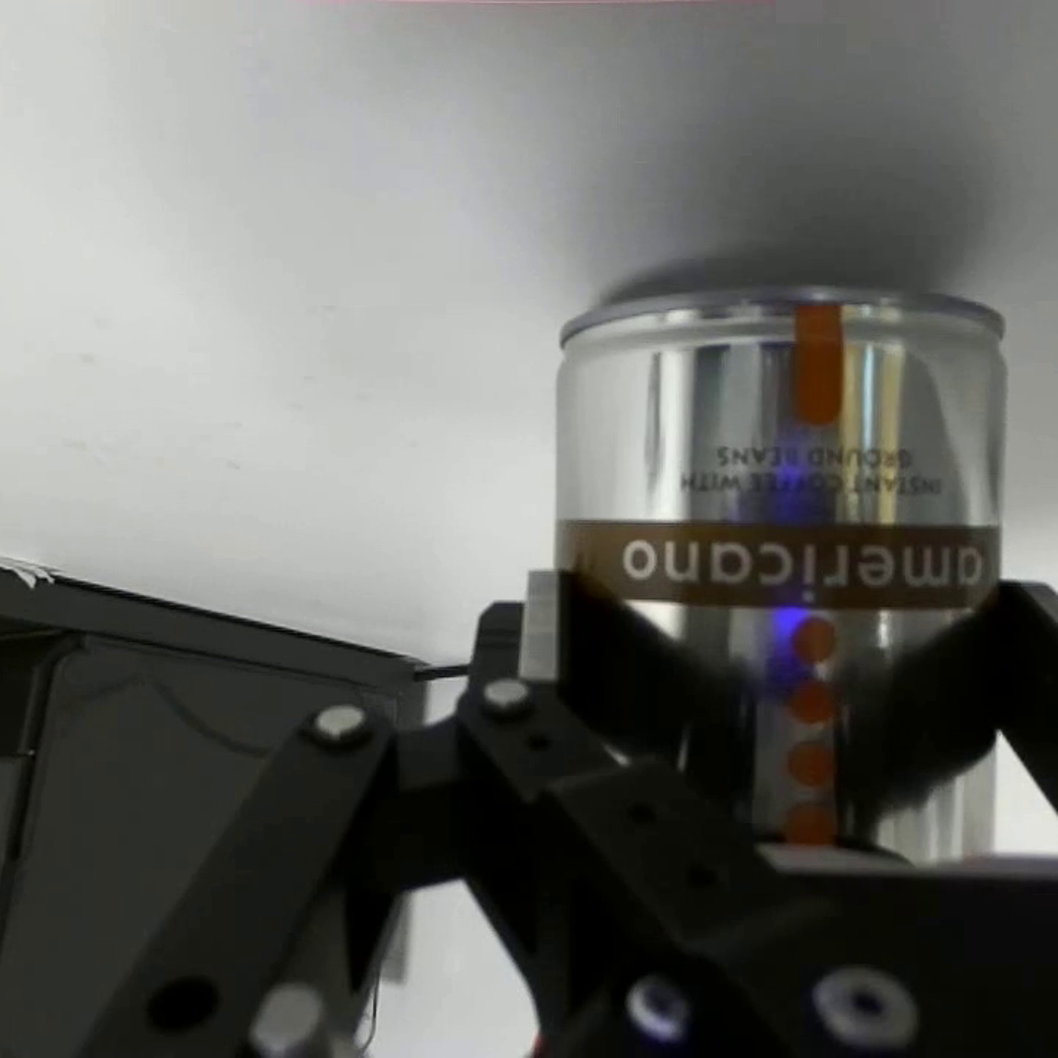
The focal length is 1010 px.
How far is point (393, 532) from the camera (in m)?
0.344
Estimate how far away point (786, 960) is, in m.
0.075
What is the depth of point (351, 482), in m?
0.293
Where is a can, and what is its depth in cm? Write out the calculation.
Position in the image: (776, 413)
Edge pixels: (558, 565), (996, 578)
Span in the image = sqrt((996 - 558)^2 + (578 - 565)^2) = 438 px
Actual span: about 6.6 cm
Distance = focal length * actual span / span in the image = 1010 * 6.6 / 438 = 15.2 cm
